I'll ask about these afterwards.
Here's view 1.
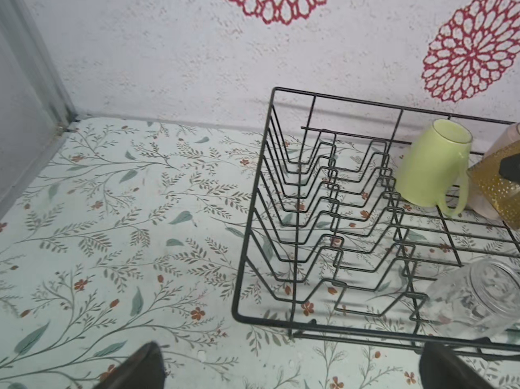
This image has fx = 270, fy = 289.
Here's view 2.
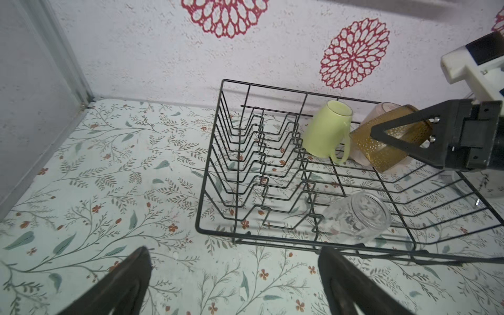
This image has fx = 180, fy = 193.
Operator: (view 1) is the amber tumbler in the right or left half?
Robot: right
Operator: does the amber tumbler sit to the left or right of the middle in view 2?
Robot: right
